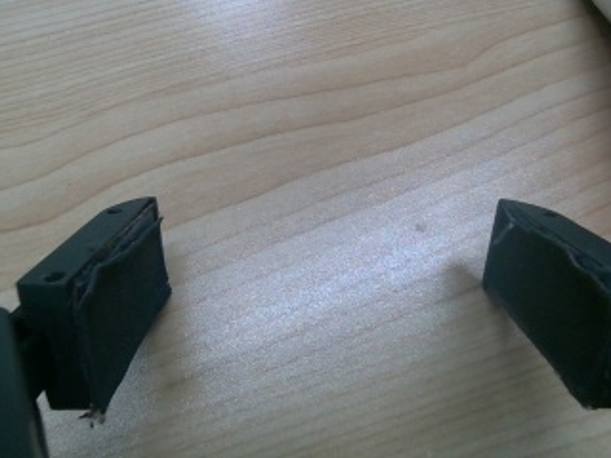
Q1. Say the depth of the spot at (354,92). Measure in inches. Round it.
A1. 5 in.

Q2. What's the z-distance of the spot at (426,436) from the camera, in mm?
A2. Approximately 94 mm.

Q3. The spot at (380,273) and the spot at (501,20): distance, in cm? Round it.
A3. Best guess: 11 cm.

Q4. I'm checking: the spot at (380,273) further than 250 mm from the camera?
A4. No

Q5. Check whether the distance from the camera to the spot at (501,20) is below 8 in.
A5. Yes

